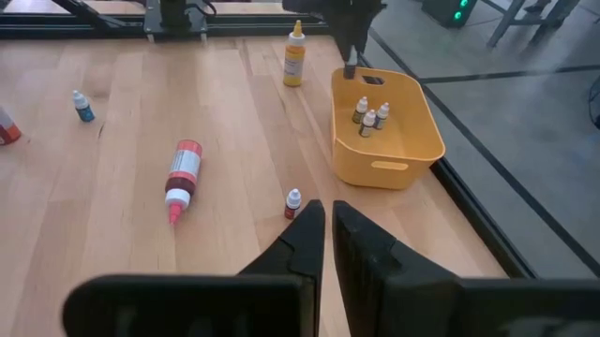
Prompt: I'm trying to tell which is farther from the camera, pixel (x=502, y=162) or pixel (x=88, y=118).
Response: Pixel (x=502, y=162)

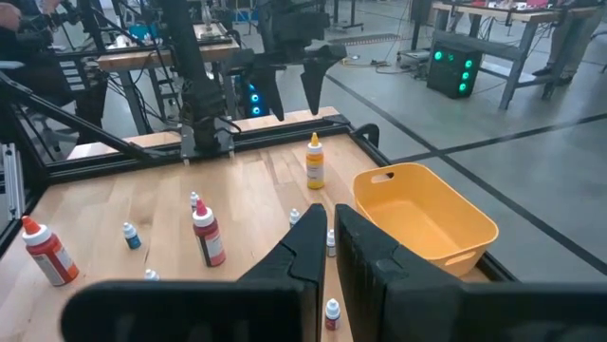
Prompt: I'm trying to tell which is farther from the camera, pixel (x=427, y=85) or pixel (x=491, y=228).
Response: Pixel (x=427, y=85)

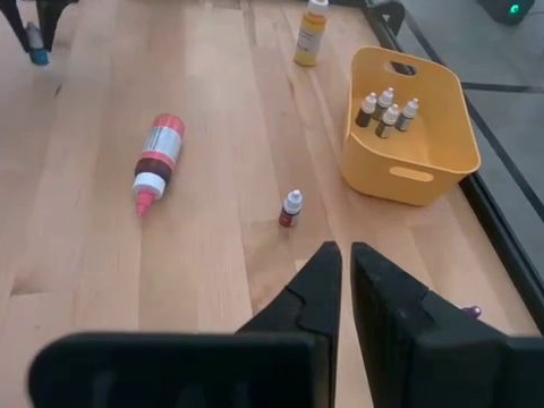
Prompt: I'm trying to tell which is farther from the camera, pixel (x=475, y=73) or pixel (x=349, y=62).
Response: Pixel (x=475, y=73)

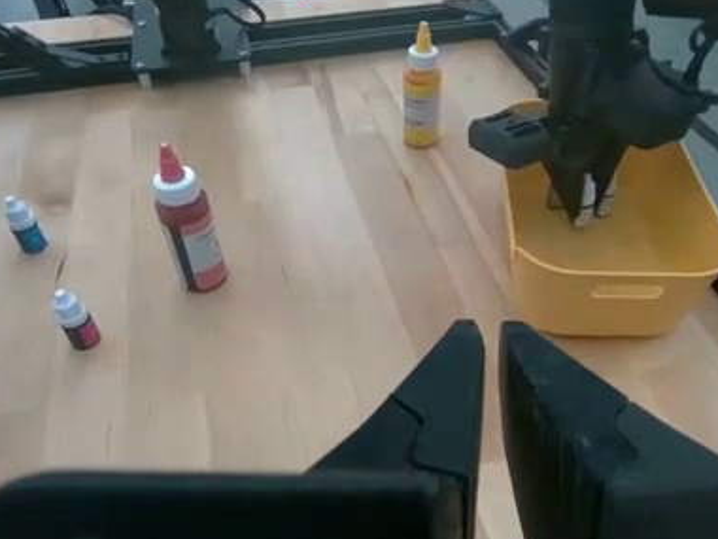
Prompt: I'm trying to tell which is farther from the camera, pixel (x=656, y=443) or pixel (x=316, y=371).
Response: Pixel (x=316, y=371)

